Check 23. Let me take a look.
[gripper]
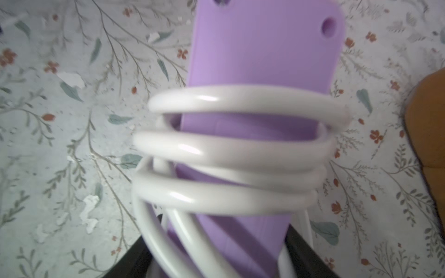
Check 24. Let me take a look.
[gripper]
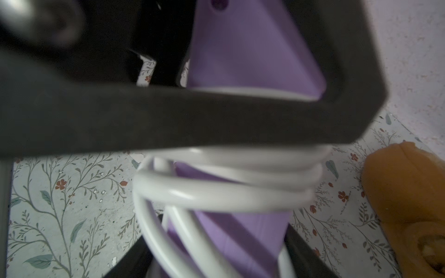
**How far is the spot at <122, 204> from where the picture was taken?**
approximately 0.241 metres

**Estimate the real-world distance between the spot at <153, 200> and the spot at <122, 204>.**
approximately 0.239 metres

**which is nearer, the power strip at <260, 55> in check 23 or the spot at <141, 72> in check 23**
the power strip at <260, 55> in check 23

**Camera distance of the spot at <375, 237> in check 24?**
approximately 0.241 metres

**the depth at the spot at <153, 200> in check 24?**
approximately 0.055 metres

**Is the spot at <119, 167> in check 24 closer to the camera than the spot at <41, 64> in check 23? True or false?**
false

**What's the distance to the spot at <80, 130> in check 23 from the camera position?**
approximately 0.157 metres

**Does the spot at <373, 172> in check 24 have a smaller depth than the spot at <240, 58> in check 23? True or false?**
false

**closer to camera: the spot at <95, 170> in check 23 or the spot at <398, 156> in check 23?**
the spot at <95, 170> in check 23

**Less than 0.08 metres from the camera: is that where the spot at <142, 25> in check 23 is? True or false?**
false

